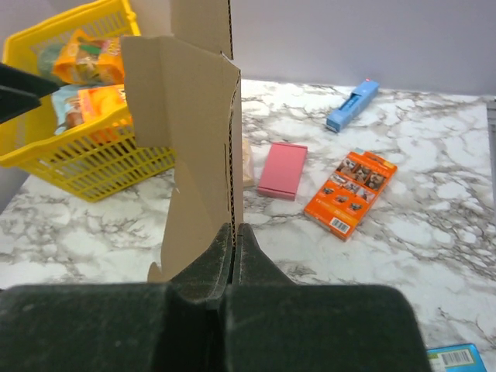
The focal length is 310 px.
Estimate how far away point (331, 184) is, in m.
0.624
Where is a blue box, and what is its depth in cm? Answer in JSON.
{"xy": [364, 93], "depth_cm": 72.3}
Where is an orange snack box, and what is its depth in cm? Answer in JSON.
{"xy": [352, 189], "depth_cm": 60.9}
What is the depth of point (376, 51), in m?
0.688
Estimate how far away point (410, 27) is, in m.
0.619
